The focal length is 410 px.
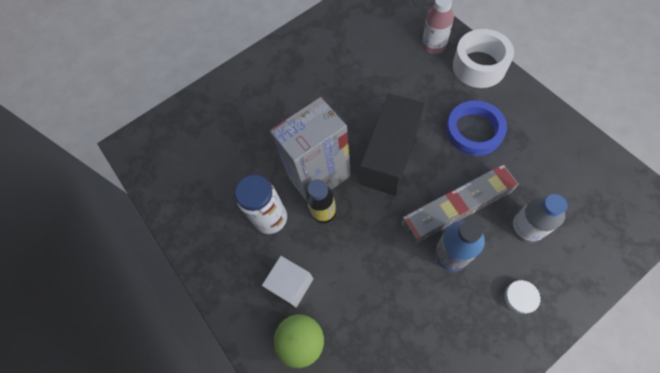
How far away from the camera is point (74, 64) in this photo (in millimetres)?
1914

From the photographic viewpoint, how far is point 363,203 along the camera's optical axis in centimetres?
73.0

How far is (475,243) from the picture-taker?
22.39 inches

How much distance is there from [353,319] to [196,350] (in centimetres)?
28.7

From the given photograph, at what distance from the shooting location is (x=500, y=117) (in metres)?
0.75

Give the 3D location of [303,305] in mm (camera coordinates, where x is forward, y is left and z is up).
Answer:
(667, 43, -196)

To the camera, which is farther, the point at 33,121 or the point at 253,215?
the point at 33,121

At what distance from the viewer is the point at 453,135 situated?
2.434ft

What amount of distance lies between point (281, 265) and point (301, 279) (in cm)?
4.0

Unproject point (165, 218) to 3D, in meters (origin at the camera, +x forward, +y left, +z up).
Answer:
(0.747, 0.302, -0.059)

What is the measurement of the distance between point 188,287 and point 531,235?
570 millimetres

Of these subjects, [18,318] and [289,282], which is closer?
[18,318]

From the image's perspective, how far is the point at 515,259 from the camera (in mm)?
671

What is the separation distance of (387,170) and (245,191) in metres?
0.23

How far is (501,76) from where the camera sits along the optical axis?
0.79 metres

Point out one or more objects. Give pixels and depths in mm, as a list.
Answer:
- bottle (459, 245): 575 mm
- block (288, 281): 631 mm
- jar (261, 203): 603 mm

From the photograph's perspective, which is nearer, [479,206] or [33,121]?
[479,206]

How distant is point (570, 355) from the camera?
4.194 ft
